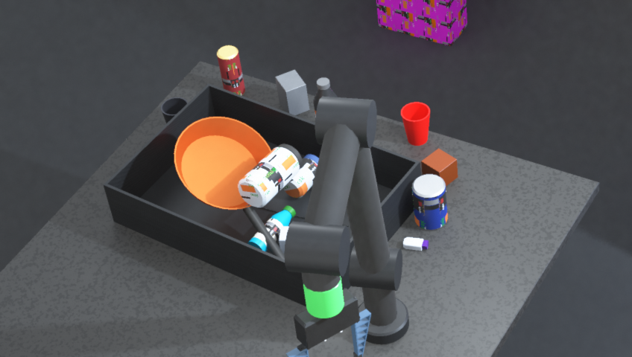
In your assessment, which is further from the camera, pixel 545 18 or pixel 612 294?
pixel 545 18

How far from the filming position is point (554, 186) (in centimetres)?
336.2

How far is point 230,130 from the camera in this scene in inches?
134.87

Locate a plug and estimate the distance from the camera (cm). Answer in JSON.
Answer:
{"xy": [415, 244], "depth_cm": 325.3}

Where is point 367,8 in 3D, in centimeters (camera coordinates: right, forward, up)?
(17.3, 491.8, 56.9)

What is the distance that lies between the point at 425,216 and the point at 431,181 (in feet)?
0.26

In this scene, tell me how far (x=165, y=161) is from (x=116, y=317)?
46.6 centimetres

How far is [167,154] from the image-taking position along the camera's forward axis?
3.52m

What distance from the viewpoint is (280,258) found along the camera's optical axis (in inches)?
123.00

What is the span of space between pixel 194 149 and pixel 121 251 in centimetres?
28.7

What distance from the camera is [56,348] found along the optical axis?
3.17 meters

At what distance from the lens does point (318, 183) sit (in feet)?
8.28

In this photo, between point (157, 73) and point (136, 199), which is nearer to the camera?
point (136, 199)

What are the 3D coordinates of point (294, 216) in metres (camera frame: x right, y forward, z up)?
(-0.049, 3.372, -0.086)

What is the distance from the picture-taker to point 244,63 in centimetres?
477.6

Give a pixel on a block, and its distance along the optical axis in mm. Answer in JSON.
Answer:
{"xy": [292, 93], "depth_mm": 3588}

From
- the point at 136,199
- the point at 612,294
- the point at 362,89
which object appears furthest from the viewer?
the point at 362,89

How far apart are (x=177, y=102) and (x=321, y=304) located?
1.18m

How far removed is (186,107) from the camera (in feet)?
11.54
